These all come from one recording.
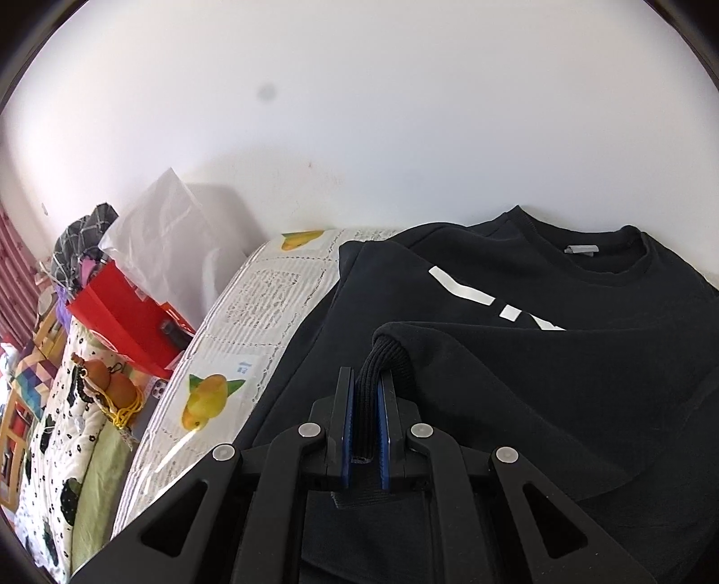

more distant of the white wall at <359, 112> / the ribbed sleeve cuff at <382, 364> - The white wall.
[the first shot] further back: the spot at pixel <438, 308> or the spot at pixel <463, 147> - The spot at pixel <463, 147>.
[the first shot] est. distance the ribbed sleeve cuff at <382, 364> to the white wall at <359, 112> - 28 cm.
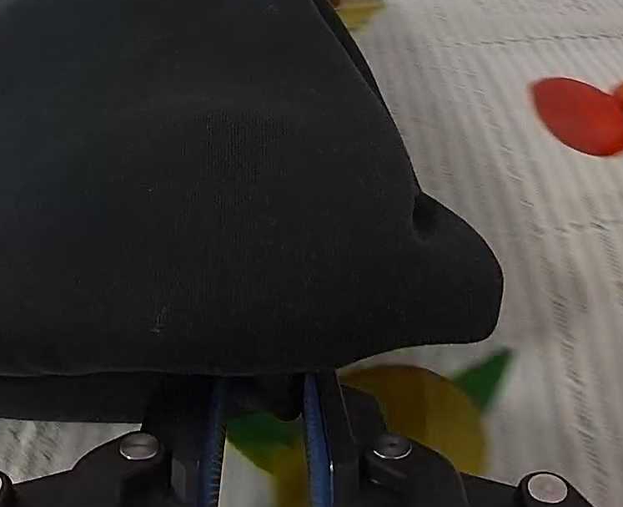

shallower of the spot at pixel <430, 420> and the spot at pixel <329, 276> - The spot at pixel <329, 276>.
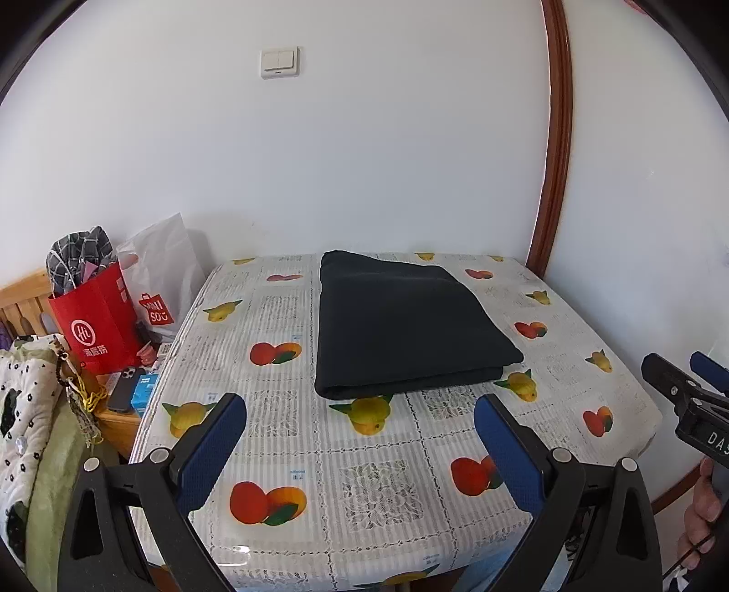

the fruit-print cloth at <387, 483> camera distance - 25 cm.
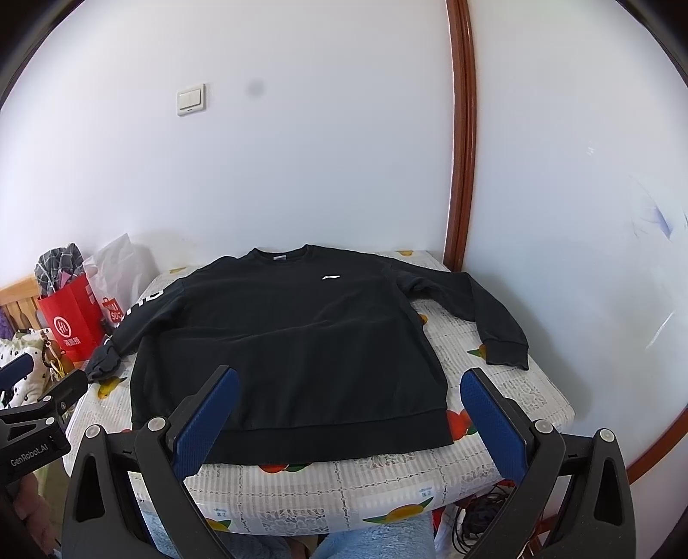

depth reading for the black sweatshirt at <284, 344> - 44 cm.
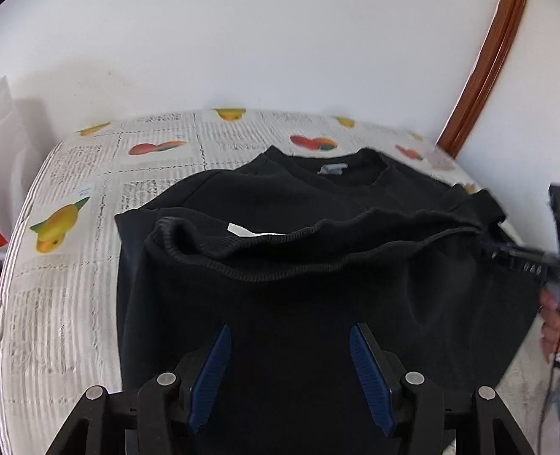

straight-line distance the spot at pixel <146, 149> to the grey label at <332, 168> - 25 cm.
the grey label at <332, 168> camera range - 32 cm.
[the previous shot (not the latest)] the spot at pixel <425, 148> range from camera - 70 cm.
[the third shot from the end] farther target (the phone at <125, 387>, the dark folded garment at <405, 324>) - The phone.
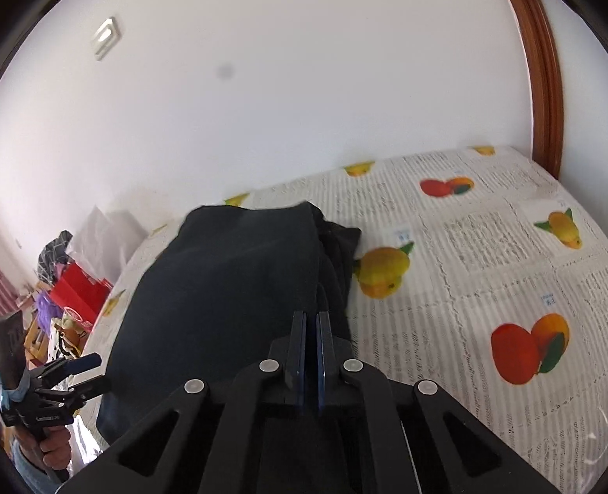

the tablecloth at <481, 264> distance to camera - 18 cm.
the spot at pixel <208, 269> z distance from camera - 20 cm.
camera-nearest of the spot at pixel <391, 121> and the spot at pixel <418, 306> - The spot at pixel <418, 306>.
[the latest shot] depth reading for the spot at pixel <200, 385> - 6 cm.
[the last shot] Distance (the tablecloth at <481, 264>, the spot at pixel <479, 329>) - 7 cm.
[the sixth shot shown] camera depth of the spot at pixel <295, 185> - 42 cm.
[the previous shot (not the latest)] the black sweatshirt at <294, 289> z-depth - 17 cm.
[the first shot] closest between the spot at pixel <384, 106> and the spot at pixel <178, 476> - The spot at pixel <178, 476>.
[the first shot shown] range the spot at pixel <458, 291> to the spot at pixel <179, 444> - 28 cm.
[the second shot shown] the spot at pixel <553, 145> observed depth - 18 cm.
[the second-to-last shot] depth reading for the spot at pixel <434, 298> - 19 cm.
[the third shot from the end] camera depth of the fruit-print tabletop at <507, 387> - 36 cm.
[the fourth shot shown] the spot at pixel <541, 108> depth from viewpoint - 37 cm.
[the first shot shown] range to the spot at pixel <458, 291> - 21 cm.
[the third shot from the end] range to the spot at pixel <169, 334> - 45 cm.
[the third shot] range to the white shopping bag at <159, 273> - 53 cm.
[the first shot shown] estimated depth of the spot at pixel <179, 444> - 19 cm.
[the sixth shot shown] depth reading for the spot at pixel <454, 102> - 30 cm.
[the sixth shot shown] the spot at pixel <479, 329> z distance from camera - 14 cm.
